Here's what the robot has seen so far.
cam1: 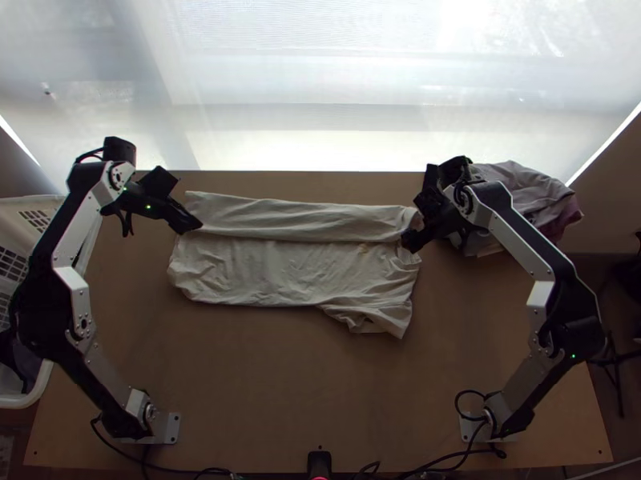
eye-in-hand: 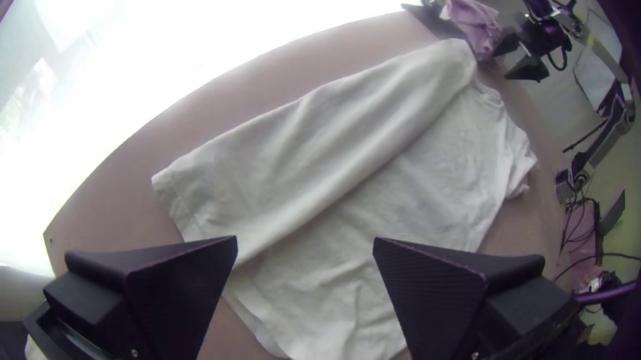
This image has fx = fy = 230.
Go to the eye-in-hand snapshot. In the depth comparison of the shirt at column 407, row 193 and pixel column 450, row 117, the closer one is the shirt at column 407, row 193.
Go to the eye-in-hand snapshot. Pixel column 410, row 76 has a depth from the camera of 33.1 cm.
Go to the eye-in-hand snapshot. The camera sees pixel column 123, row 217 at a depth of 20.1 cm.
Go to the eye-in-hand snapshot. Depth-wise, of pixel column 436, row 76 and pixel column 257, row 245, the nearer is pixel column 257, row 245.
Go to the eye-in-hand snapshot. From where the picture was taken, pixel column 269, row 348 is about 18.5 cm away.
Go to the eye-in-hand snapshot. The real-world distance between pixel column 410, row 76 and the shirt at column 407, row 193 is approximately 21.6 cm.
